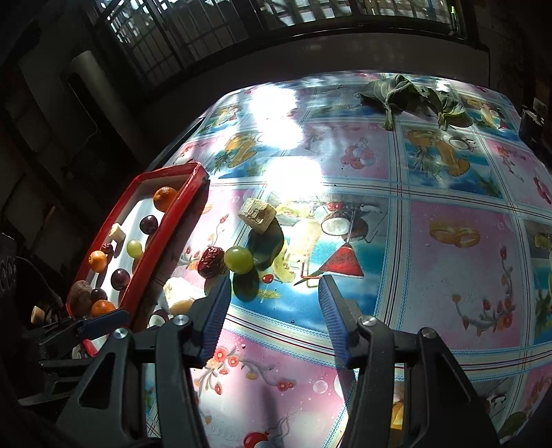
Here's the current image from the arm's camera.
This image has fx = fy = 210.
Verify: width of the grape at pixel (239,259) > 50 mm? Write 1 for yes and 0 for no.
0

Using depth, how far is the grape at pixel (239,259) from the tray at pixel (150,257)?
113 mm

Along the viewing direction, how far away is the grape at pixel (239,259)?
169 mm

